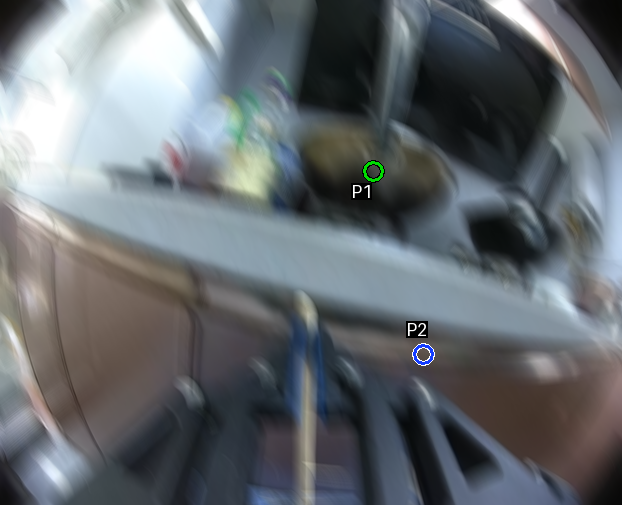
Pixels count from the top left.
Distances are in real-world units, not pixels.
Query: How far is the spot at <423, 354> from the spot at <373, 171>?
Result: 0.270 m
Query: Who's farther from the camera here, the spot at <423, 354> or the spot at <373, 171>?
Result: the spot at <373, 171>
